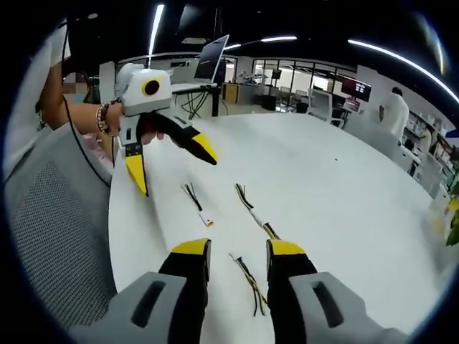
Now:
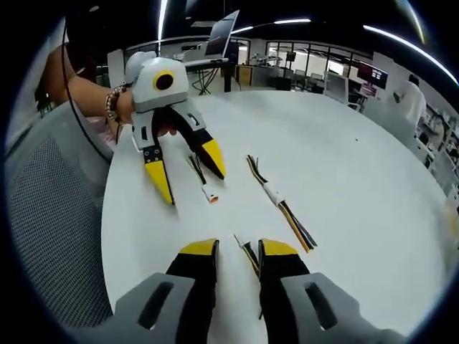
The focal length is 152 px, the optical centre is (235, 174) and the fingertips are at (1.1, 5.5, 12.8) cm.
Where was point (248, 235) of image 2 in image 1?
[240, 252]
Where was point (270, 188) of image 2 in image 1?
[256, 212]
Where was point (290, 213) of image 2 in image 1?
[273, 234]
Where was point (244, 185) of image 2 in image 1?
[234, 212]
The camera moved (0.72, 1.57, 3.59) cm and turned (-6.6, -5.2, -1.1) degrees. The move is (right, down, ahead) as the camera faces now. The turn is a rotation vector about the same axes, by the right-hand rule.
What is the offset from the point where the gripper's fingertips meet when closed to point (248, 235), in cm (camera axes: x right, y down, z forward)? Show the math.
Same point in image 1: (240, 252)
Lens distortion: small
Corrected for the turn = (240, 252) rotated by (6.6, 5.2, 1.1) degrees = (252, 232)
Parallax in x = 252 - 248 = 4 px, too small to triangulate
Estimated depth: about 14.7 cm
Right of the camera: about 1.4 cm
Down from the camera: about 6.3 cm
From the fingertips = (right, down, depth) - fingertips = (1.4, 6.3, 14.7) - (1.1, 5.5, 12.8) = (0.3, 0.8, 1.9) cm
Would closing now pinch that exact spot? no
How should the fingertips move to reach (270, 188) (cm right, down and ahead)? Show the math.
Same point in image 1: (256, 212)
Lens distortion: small
Corrected for the turn = (256, 212) rotated by (6.6, 5.2, 1.1) degrees = (269, 195)
Parallax in y = 195 - 188 = 7 px, too small to triangulate
Estimated depth: about 18.4 cm
Right of the camera: about 4.4 cm
Down from the camera: about 1.7 cm
From the fingertips = (right, down, depth) - fingertips = (4.4, 1.7, 18.4) - (1.1, 5.5, 12.8) = (3.3, -3.8, 5.6) cm
Would closing now pinch that exact spot? no
